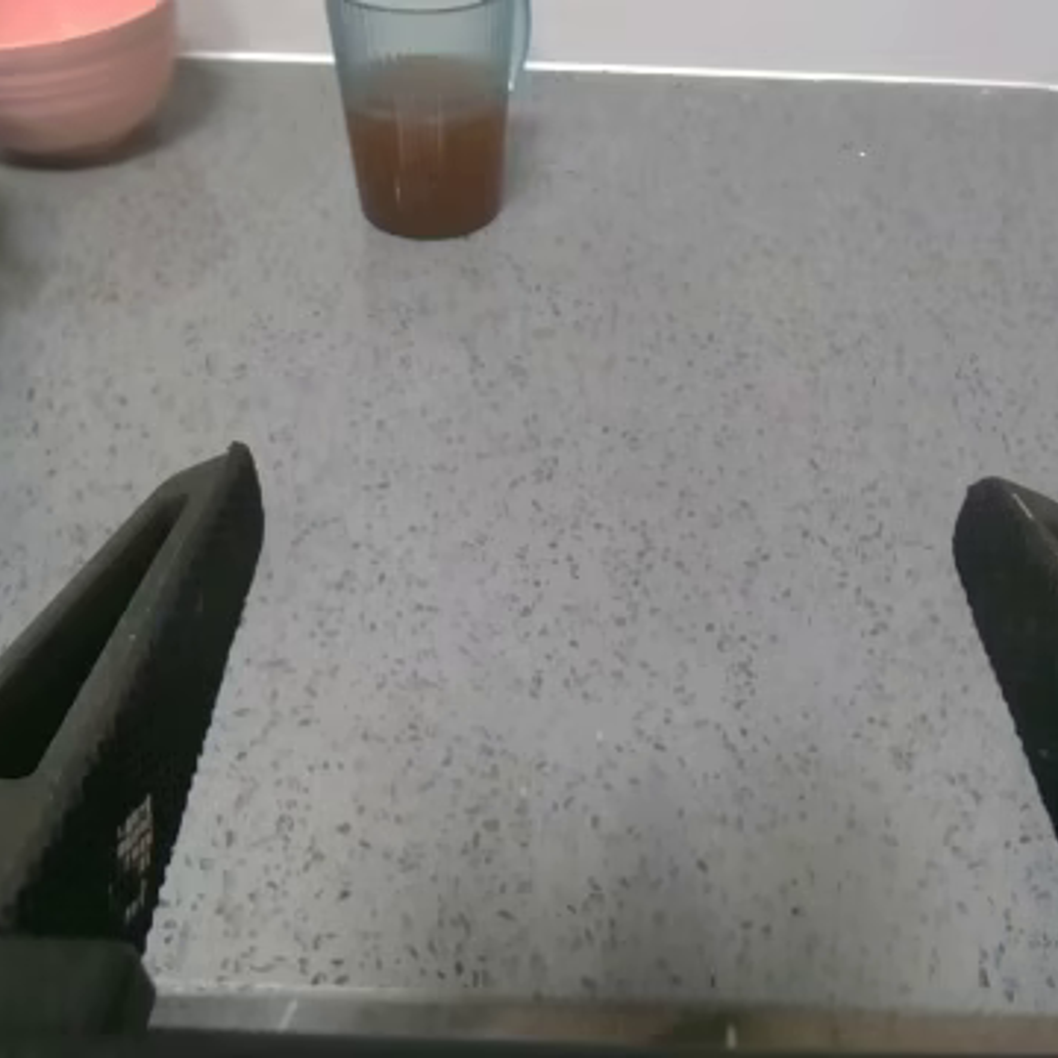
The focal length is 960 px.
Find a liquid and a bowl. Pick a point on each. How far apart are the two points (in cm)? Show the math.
Liquid: pixel (424, 107), depth: about 41.4 cm
Bowl: pixel (45, 74), depth: about 44.9 cm
Gap across the image: about 18.7 cm
Depth gap = 44.9 - 41.4 = 3.5 cm
Distance = sqrt(gap across the image^2 + depth gap^2) = sqrt(18.7^2 + 3.5^2) = 19.0 cm
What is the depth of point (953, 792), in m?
0.275
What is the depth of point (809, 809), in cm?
27.0
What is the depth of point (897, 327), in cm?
42.8
